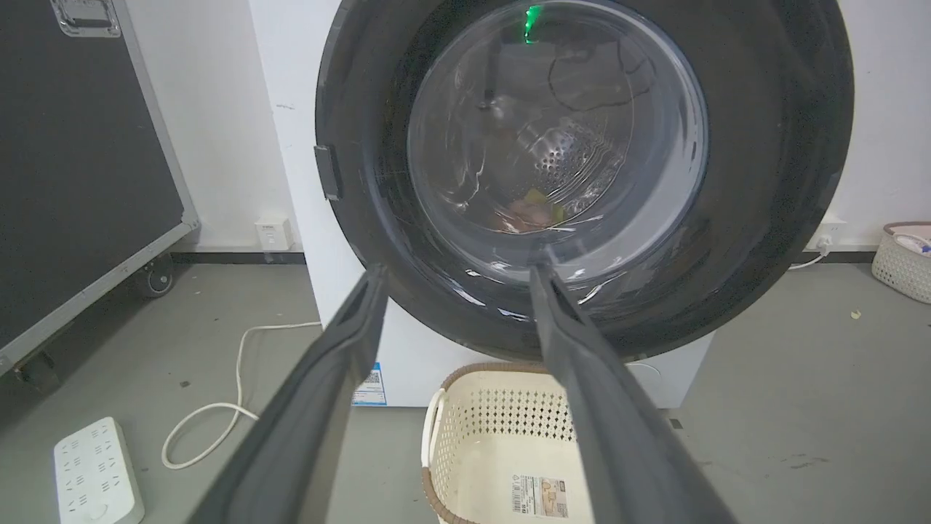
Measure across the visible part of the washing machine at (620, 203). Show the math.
True size ~ 57.4 cm
Opposite edges: (294, 203), (827, 203)
Size in the image = 827 - 294 = 533 px
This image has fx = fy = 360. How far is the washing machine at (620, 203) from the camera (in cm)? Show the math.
Distance from the camera = focal length * true size / size in the image = 360 * 57.4 / 533 = 38.8 cm
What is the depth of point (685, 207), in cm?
40.8
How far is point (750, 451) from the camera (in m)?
0.584
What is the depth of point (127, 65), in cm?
81.6
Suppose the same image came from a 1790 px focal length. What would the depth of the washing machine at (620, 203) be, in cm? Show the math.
Distance from the camera = focal length * true size / size in the image = 1790 * 57.4 / 533 = 192.8 cm
